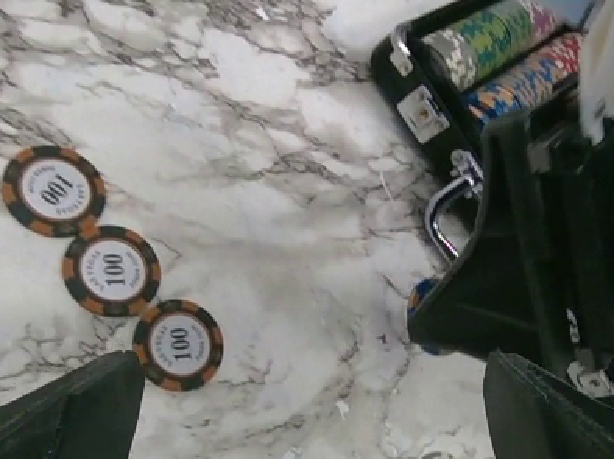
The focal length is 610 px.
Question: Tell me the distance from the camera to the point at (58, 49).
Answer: ~0.286 m

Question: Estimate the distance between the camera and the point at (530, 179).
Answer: ~0.197 m

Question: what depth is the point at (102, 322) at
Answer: ~0.251 m

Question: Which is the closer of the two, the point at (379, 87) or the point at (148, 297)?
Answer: the point at (148, 297)

